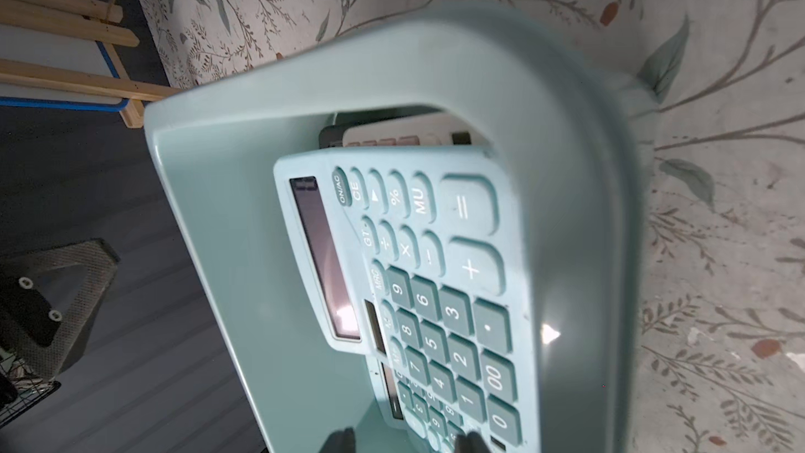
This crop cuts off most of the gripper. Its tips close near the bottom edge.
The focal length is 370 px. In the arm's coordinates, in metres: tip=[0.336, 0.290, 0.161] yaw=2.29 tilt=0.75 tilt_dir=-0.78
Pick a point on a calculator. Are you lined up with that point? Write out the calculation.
Calculator: at (433, 288)
Spot straight below the gripper: (611, 233)
Error right in the picture ≈ -0.042 m
Error up in the picture ≈ -0.004 m
Picture right, in the arm's axes = (cos(yaw), sin(yaw)) = (cos(2.29), sin(2.29)) = (-0.659, 0.752)
Picture up, in the arm's axes = (-sin(yaw), cos(yaw)) = (-0.752, -0.659)
Move = error right * picture right + error up * picture up = -0.042 * (-0.659, 0.752) + (-0.004) * (-0.752, -0.659) = (0.031, -0.029) m
Target = tip + move = (0.336, 0.290) + (0.031, -0.029) = (0.367, 0.261) m
Distance to move = sqrt(0.031^2 + (-0.029)^2) = 0.042 m
Lined up (within 0.02 m)? 0.042 >= 0.02, so no
